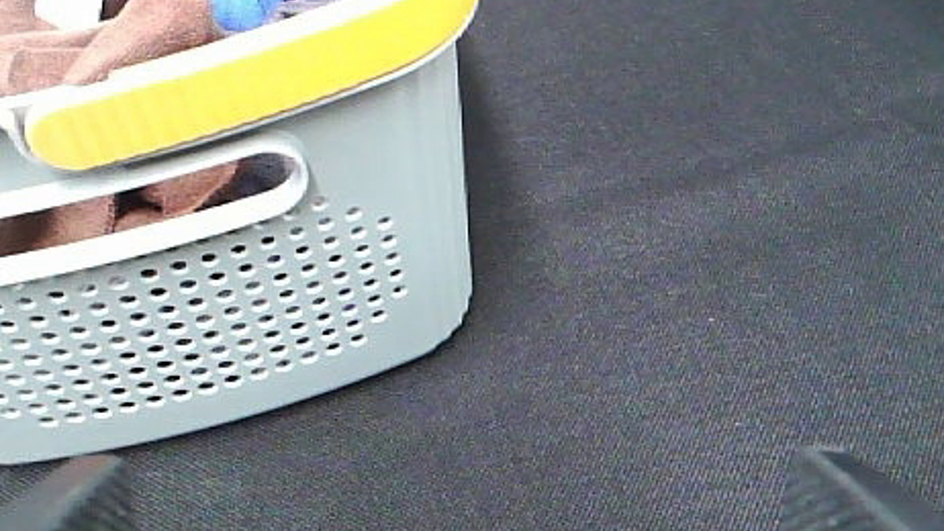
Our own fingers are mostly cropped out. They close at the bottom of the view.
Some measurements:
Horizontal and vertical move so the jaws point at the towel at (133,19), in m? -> 0.118 m left; 0.021 m up
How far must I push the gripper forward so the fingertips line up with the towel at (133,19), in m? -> approx. 0.296 m
